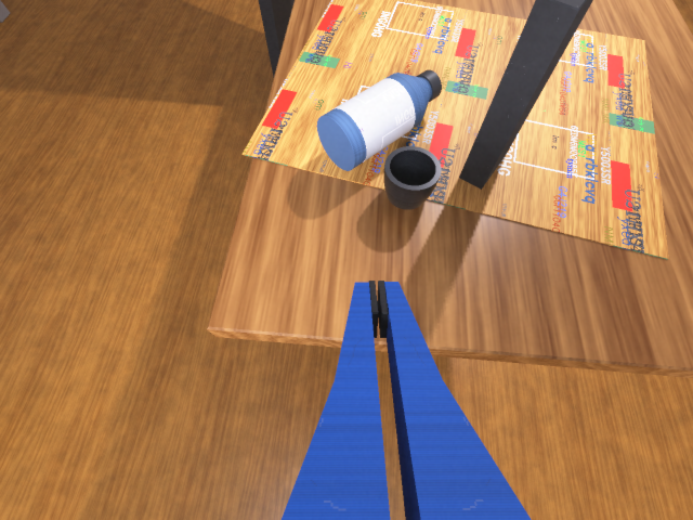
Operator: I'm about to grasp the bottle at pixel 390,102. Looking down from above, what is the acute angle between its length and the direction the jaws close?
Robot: 40°
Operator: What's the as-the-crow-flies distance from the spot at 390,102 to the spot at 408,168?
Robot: 2.5 in
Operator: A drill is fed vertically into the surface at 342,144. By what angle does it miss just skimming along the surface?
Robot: 0°
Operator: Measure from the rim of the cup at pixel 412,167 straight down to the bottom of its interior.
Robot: 1.4 in
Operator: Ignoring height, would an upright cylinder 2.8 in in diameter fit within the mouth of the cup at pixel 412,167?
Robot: nope
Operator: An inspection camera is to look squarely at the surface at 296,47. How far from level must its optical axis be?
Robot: 89°
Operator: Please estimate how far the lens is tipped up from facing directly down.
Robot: 27°
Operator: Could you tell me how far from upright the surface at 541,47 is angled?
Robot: 0°
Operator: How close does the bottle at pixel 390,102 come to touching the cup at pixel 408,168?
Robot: 0.8 in
